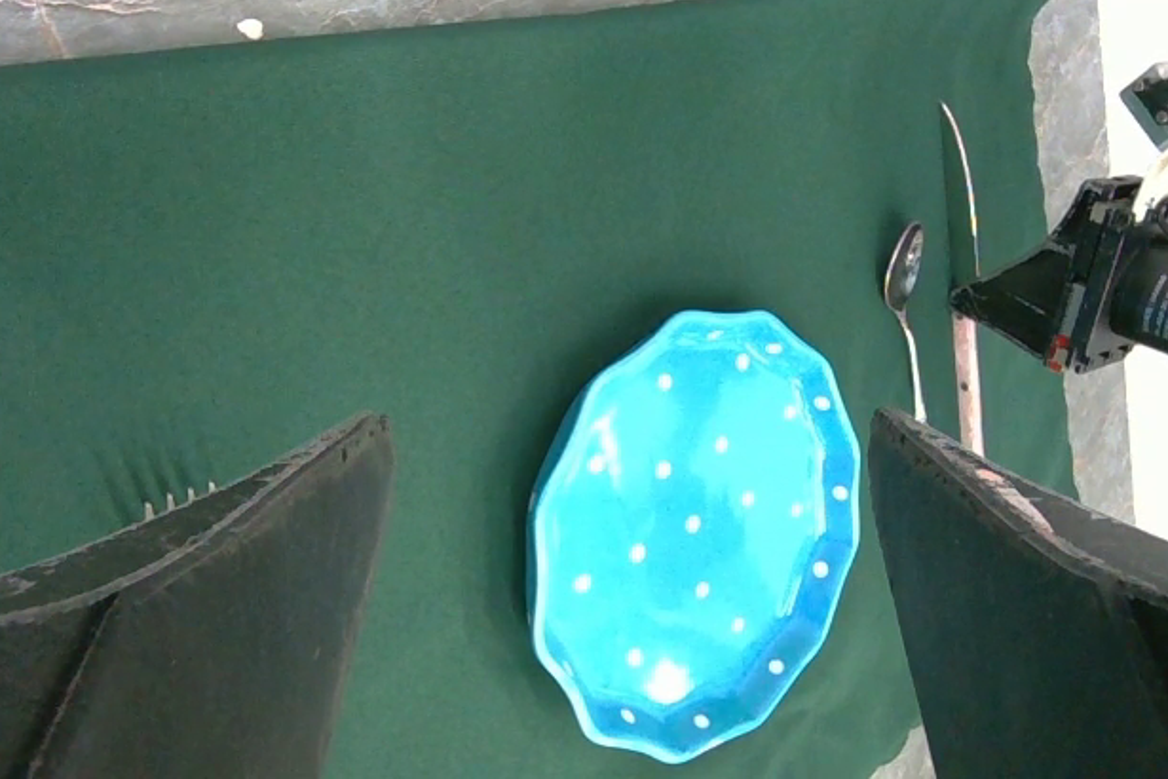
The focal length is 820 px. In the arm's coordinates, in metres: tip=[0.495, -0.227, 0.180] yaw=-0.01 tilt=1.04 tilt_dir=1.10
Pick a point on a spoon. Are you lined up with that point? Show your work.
Spoon: pixel (906, 251)
Where the gripper would land, going straight down: (342, 382)
Error right in the picture: about 0.319 m
Error up in the picture: about 0.060 m
Picture right, in the arm's axes = (cos(yaw), sin(yaw)) = (cos(-0.01), sin(-0.01)) = (1.000, -0.010)
Picture up, in the arm's axes = (-sin(yaw), cos(yaw)) = (0.010, 1.000)
Move = error right * picture right + error up * picture up = 0.319 * (1.000, -0.010) + 0.060 * (0.010, 1.000) = (0.320, 0.057) m
Goal = tip + move = (0.495, -0.227) + (0.320, 0.057) = (0.815, -0.170) m
Distance to move = sqrt(0.320^2 + 0.057^2) = 0.325 m
Lined up (within 0.02 m)? 0.325 >= 0.02, so no
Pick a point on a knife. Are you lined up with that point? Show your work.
Knife: pixel (958, 170)
Where the gripper would land, going straight down: (342, 382)
Error right in the picture: about 0.382 m
Error up in the picture: about 0.115 m
Picture right, in the arm's axes = (cos(yaw), sin(yaw)) = (cos(-0.01), sin(-0.01)) = (1.000, -0.010)
Picture up, in the arm's axes = (-sin(yaw), cos(yaw)) = (0.010, 1.000)
Move = error right * picture right + error up * picture up = 0.382 * (1.000, -0.010) + 0.115 * (0.010, 1.000) = (0.383, 0.111) m
Goal = tip + move = (0.495, -0.227) + (0.383, 0.111) = (0.878, -0.116) m
Distance to move = sqrt(0.383^2 + 0.111^2) = 0.399 m
Lined up (within 0.02 m)? 0.399 >= 0.02, so no
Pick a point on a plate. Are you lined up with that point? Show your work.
Plate: pixel (694, 504)
Where the gripper would land, going straight down: (342, 382)
Error right in the picture: about 0.158 m
Error up in the picture: about -0.062 m
Picture right, in the arm's axes = (cos(yaw), sin(yaw)) = (cos(-0.01), sin(-0.01)) = (1.000, -0.010)
Picture up, in the arm's axes = (-sin(yaw), cos(yaw)) = (0.010, 1.000)
Move = error right * picture right + error up * picture up = 0.158 * (1.000, -0.010) + (-0.062) * (0.010, 1.000) = (0.157, -0.064) m
Goal = tip + move = (0.495, -0.227) + (0.157, -0.064) = (0.652, -0.291) m
Distance to move = sqrt(0.157^2 + (-0.064)^2) = 0.170 m
Lined up (within 0.02 m)? 0.170 >= 0.02, so no
